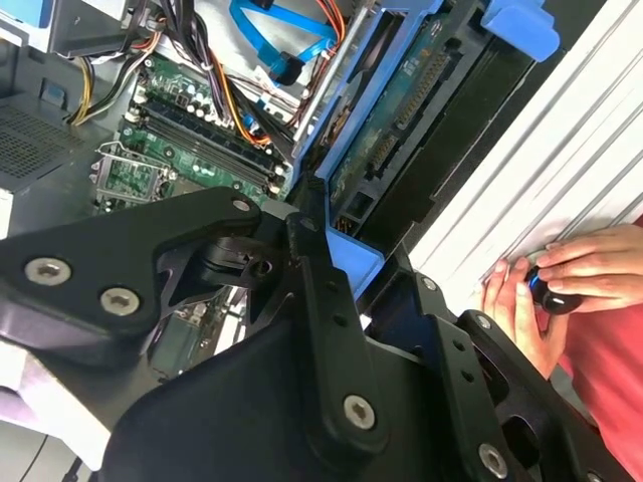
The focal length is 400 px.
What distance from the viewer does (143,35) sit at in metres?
0.322

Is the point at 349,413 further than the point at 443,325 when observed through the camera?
No

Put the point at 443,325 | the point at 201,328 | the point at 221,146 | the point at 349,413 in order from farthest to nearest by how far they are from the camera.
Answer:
1. the point at 201,328
2. the point at 221,146
3. the point at 443,325
4. the point at 349,413

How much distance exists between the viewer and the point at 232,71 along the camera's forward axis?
1.245ft

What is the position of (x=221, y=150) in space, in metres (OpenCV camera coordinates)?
(-0.097, -0.088, 0.394)

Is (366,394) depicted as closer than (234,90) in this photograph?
Yes

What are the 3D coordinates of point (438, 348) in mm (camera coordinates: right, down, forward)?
(26, 24, 88)

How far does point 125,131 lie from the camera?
0.389 meters

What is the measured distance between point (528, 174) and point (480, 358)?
1.234 ft

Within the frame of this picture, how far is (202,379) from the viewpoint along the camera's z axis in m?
0.064

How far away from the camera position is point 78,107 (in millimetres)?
362

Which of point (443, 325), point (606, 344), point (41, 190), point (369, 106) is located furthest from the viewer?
point (606, 344)

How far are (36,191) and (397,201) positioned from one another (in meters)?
0.299

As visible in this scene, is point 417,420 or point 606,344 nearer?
point 417,420

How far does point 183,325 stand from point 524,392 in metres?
0.417

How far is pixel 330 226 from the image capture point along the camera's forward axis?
12.2 centimetres

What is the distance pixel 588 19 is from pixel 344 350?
0.744 ft

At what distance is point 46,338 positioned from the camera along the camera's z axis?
6.1 cm

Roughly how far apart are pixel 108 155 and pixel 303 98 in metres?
0.203

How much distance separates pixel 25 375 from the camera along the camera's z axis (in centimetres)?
6.3

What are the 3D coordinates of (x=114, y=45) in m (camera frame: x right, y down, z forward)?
(-0.149, -0.140, 0.286)

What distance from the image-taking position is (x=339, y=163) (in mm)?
151

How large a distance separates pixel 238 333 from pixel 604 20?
0.488 metres
